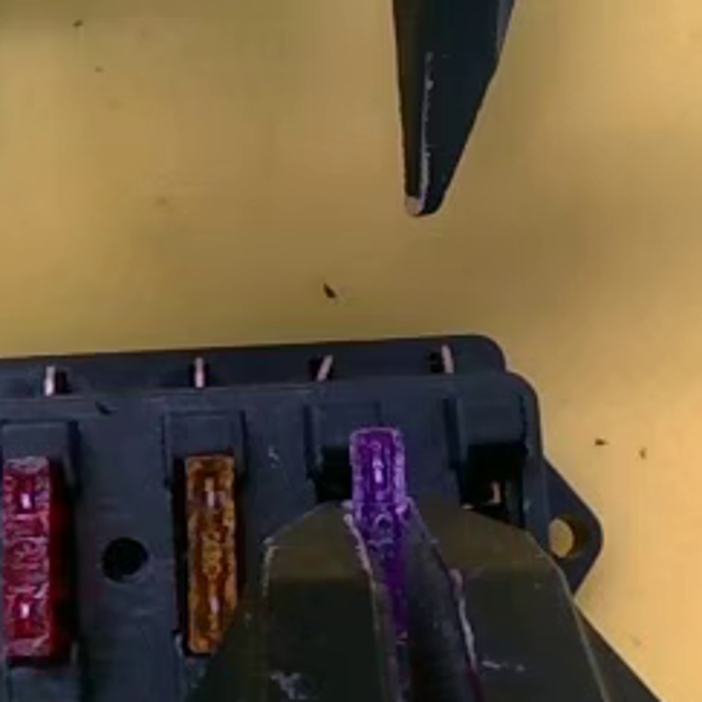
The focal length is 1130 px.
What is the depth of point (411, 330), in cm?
14.9
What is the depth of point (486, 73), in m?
0.120
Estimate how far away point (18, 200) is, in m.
0.147
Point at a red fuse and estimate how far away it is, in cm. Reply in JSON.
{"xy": [33, 501], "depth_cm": 11.4}
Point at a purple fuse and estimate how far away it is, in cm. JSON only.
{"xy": [379, 466], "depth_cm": 10.6}
